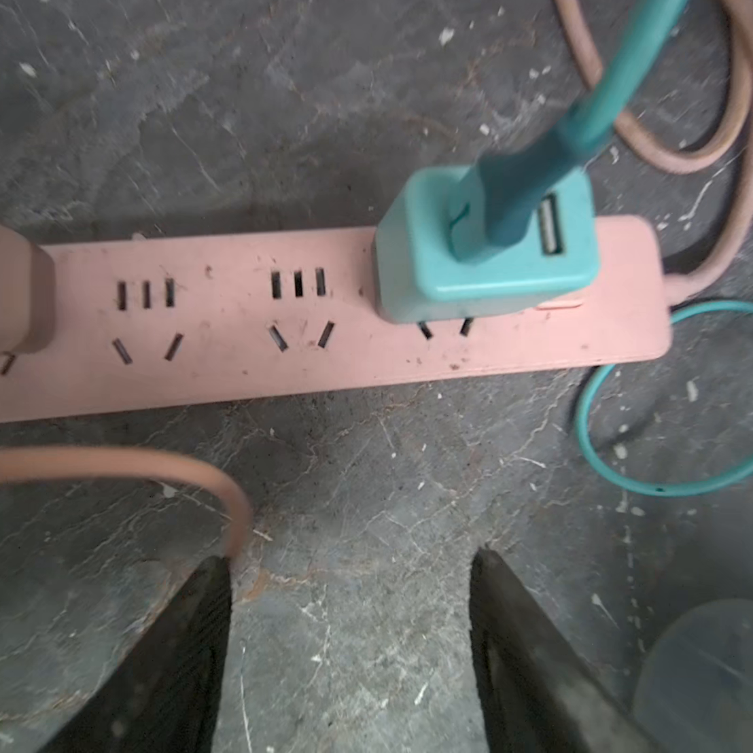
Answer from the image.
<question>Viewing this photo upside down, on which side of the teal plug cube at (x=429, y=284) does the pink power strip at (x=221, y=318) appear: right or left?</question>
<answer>right</answer>
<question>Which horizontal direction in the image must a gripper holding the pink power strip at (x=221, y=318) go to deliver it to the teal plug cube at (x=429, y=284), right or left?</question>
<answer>right</answer>
